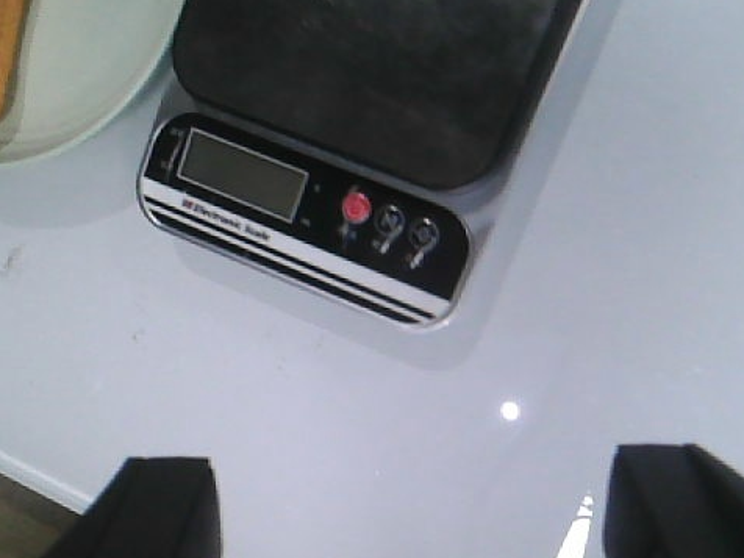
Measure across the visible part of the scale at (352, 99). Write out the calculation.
Real span ≈ 13.9 cm
Opposite edges: (185, 8), (519, 141)
Span in the image = √((519 - 185)² + (141 - 8)²) = 360 px
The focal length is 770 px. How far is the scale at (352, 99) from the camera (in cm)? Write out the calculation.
Distance = focal length · real span / span in the image = 770 · 13.9 / 360 = 29.7 cm
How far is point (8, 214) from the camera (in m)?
0.369
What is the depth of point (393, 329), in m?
0.324
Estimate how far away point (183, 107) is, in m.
0.319
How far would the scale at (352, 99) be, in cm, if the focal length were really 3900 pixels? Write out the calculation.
Distance = focal length · real span / span in the image = 3900 · 13.9 / 360 = 150.6 cm
